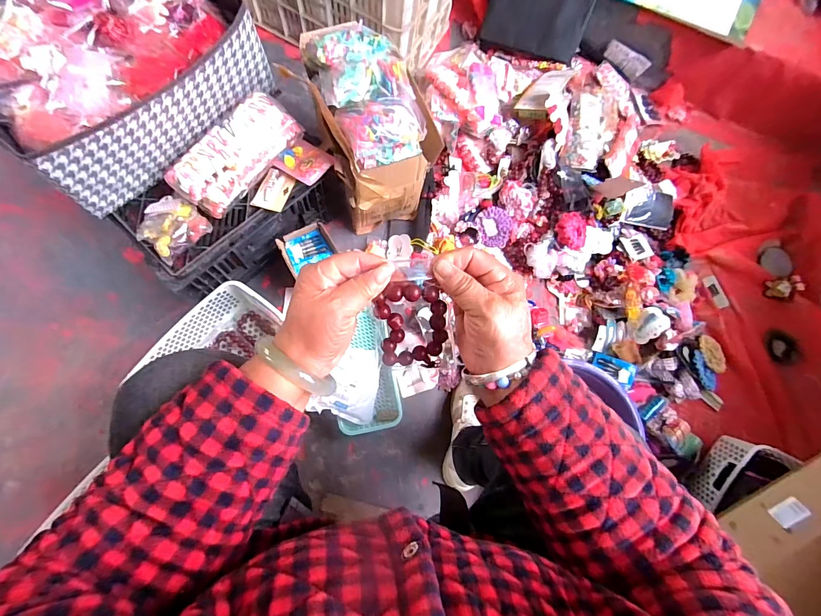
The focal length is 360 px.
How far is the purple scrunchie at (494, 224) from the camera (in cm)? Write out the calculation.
Edges: (494, 205), (494, 247)
Physical size ~ 10.7 cm
Size in pixels = 247 - 205 = 42 px
Distance from the camera = focal length * physical size / size in pixels = 360 * 10.7 / 42 = 91.7 cm
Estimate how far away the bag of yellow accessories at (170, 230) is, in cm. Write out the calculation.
Edges: (153, 247), (197, 207)
Physical size ~ 10.0 cm
Size in pixels = sqrt((197 - 153)**2 + (247 - 207)**2) = 59 px
Distance from the camera = focal length * physical size / size in pixels = 360 * 10.0 / 59 = 61.0 cm
